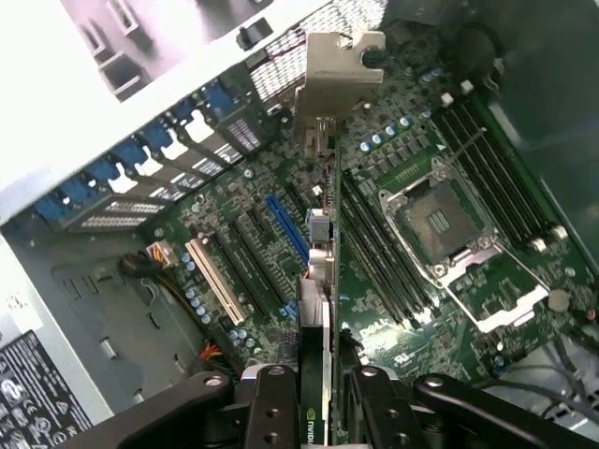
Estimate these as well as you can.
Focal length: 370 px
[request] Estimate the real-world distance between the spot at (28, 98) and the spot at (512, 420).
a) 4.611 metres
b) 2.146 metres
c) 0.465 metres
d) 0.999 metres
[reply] c
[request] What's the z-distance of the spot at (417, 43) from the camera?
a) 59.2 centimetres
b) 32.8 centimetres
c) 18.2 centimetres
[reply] b
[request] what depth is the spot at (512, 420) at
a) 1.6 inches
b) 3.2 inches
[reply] b
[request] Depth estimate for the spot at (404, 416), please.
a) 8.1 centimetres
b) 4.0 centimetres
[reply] a
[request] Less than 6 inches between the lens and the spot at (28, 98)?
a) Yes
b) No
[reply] b
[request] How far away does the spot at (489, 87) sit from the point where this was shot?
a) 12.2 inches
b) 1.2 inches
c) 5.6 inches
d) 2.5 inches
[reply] a
